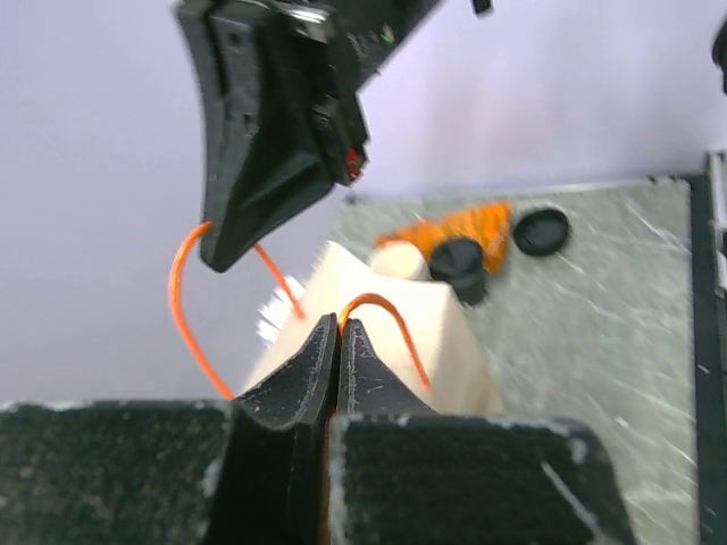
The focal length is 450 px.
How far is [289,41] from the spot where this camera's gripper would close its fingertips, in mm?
121

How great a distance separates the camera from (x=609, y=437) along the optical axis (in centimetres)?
55.2

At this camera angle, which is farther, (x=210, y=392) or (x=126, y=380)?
(x=210, y=392)

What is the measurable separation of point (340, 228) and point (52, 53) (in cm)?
61.8

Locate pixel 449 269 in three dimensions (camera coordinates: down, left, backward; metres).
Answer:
(-0.009, -0.132, -0.676)

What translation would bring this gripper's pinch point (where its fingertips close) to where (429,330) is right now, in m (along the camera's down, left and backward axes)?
(0.015, -0.046, -0.113)

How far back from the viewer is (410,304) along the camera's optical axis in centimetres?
27.8

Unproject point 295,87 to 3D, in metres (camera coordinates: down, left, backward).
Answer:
(-0.083, 0.029, -0.195)

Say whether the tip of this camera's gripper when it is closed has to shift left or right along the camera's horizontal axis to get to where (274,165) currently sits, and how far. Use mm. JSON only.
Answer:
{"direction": "left", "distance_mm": 39}

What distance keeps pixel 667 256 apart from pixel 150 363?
814 millimetres

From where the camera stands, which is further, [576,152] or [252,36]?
[576,152]

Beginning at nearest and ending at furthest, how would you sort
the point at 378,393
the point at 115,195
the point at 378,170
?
the point at 378,393 < the point at 115,195 < the point at 378,170

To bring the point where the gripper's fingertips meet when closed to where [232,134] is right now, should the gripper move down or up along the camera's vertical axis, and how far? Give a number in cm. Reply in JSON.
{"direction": "up", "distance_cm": 8.2}

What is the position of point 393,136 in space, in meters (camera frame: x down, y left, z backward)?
(-0.289, -0.066, -0.927)

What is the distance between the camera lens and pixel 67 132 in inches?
23.00

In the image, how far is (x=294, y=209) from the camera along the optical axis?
0.805ft

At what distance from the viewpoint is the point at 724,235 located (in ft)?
2.113

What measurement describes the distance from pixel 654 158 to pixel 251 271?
760 millimetres

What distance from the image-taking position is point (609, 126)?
74.5cm

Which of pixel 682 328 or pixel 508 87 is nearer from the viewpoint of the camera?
pixel 682 328

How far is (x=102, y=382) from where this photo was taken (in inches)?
25.29

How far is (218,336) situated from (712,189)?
86.3 centimetres

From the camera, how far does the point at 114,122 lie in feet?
2.082

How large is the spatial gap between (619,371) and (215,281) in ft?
2.152

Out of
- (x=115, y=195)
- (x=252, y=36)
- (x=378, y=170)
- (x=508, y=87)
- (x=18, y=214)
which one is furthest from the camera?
(x=378, y=170)

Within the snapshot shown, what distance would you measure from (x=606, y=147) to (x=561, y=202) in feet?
0.389

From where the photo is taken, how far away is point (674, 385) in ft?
1.824
